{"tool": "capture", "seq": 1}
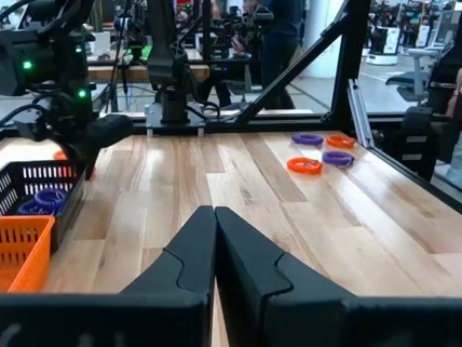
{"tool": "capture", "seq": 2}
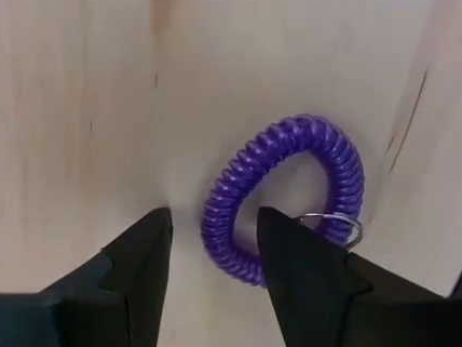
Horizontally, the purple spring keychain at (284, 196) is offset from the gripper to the right.
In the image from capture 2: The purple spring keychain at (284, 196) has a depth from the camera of 0.099 m.
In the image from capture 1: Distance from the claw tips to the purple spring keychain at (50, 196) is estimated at 0.408 m.
